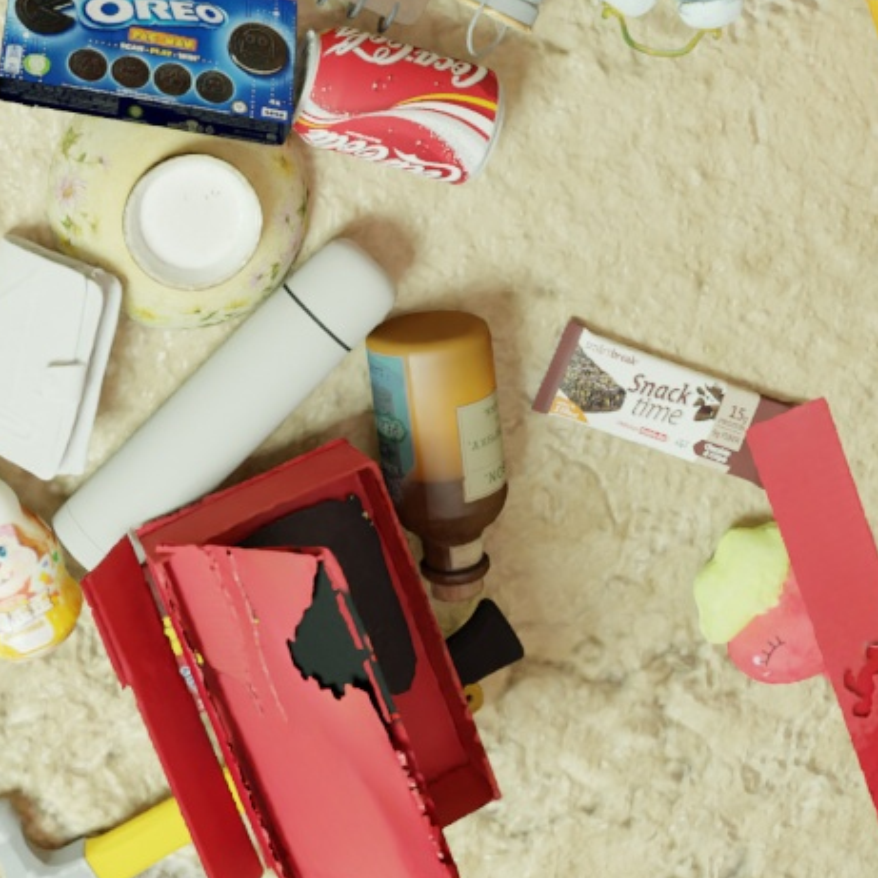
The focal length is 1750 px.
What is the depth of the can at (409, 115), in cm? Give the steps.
Edge pixels: (304, 78), (498, 130)
Real span across the line of sight ≈ 10.5 cm
Apparent span = √((498 − 304)² + (130 − 78)²) = 201 px
Distance from the camera = focal length × real span / apparent span = 1750 × 10.5 / 201 = 91.4 cm
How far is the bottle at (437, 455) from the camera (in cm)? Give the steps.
Edge pixels: (424, 310), (459, 601)
Real span across the line of sight ≈ 16.0 cm
Apparent span = √((459 − 424)² + (601 − 310)²) = 293 px
Distance from the camera = focal length × real span / apparent span = 1750 × 16.0 / 293 = 95.6 cm
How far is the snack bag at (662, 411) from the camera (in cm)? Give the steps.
Edge pixels: (537, 388), (760, 476)
Real span across the line of sight ≈ 13.6 cm
Apparent span = √((760 − 537)² + (476 − 388)²) = 240 px
Distance from the camera = focal length × real span / apparent span = 1750 × 13.6 / 240 = 99.2 cm
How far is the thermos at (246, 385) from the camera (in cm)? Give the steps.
Edge pixels: (72, 560), (373, 259)
Real span across the line of sight ≈ 22.9 cm
Apparent span = √((373 − 72)² + (560 − 259)²) = 426 px
Distance from the camera = focal length × real span / apparent span = 1750 × 22.9 / 426 = 94.1 cm
